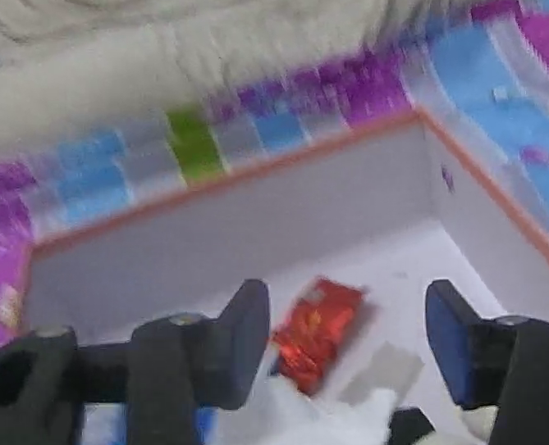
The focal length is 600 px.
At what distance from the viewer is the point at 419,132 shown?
0.478 m

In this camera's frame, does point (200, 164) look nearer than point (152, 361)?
No

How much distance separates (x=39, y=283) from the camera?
458 mm

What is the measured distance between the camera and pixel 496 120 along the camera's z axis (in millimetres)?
612

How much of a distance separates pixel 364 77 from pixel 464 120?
12.3cm

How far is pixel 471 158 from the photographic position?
1.327 feet

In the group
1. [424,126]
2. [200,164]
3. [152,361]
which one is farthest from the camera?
[200,164]

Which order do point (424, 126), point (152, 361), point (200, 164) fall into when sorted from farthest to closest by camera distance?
1. point (200, 164)
2. point (424, 126)
3. point (152, 361)

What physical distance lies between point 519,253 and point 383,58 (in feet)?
1.389

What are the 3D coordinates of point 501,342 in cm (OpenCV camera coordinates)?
(3.5, 2.0, 9.1)

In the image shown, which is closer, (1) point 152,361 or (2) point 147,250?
(1) point 152,361

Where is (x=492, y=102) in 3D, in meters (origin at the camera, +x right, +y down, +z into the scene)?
(0.239, -0.131, 0.631)

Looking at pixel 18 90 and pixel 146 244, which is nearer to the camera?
pixel 146 244

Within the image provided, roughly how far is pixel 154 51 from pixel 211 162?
17.5 cm

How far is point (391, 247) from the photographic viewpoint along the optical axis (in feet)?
1.724

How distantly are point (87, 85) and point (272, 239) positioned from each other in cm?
35.1

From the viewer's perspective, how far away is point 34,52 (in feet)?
3.009

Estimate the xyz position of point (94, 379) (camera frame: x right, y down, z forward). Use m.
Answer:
(-0.028, 0.025, 0.091)

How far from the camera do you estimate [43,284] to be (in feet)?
1.523

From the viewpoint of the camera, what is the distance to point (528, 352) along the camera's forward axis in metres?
0.082

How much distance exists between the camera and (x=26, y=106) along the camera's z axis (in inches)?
27.84

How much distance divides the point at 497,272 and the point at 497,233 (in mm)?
43
